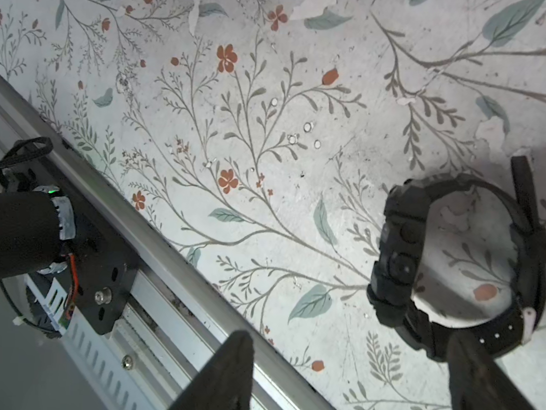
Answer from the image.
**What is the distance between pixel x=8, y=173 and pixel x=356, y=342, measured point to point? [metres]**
I'd say 0.354 metres.

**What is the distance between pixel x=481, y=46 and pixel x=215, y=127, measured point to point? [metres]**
I'd say 0.171 metres.

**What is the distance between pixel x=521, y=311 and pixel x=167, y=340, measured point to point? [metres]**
I'd say 0.242 metres.

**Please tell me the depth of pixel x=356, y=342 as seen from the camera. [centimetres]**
18.7 centimetres or so.

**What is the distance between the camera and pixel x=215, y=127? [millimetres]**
Roughly 239 millimetres from the viewpoint.

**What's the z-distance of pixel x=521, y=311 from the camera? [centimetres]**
Pixel x=521, y=311 sits about 12.1 centimetres away.

